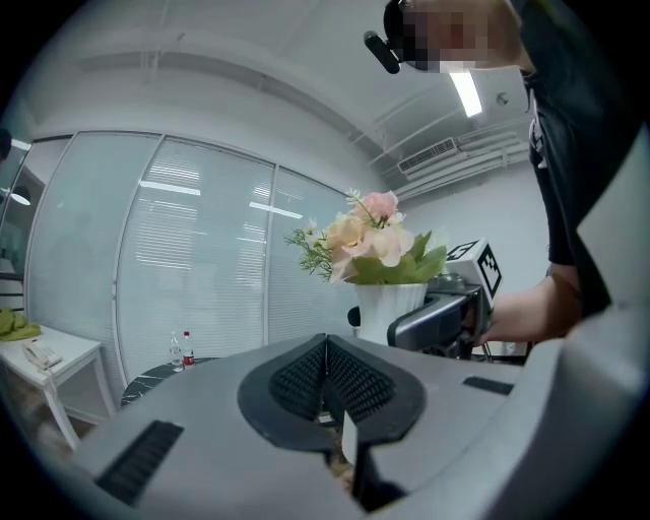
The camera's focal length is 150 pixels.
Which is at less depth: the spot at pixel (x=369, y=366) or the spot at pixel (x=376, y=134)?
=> The spot at pixel (x=369, y=366).
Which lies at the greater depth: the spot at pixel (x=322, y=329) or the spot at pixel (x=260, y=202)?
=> The spot at pixel (x=322, y=329).
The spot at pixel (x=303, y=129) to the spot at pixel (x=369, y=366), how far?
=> About 246 centimeters.
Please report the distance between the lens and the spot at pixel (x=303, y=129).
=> About 170 centimeters.
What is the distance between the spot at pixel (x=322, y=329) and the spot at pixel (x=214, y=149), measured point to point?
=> About 199 centimeters.
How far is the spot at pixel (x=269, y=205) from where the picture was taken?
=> About 130 centimeters.
